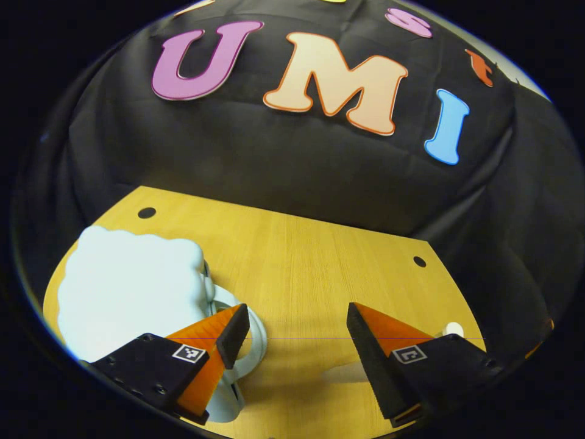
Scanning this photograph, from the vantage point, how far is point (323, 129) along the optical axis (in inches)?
17.35

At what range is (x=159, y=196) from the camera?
1.680ft

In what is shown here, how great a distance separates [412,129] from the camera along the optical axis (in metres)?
0.42

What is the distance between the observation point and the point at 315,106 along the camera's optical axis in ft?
1.30

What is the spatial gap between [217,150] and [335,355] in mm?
589

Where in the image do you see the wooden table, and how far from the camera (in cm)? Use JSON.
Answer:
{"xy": [313, 256], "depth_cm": 43.7}

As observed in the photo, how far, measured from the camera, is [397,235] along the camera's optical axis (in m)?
0.64

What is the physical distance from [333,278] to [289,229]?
19.7 cm

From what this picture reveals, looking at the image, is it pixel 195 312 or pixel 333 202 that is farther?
pixel 333 202

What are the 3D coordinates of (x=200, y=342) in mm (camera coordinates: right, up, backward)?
(-50, -73, -75)

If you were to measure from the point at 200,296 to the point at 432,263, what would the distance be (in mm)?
677

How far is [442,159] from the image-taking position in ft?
1.49

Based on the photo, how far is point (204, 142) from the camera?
0.46 metres

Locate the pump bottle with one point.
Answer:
(452, 329)

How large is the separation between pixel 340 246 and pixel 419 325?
30.7 cm

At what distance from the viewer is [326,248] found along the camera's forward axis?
477mm

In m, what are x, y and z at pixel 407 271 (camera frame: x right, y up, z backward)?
(0.319, -0.164, -0.458)

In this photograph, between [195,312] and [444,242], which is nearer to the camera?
[195,312]
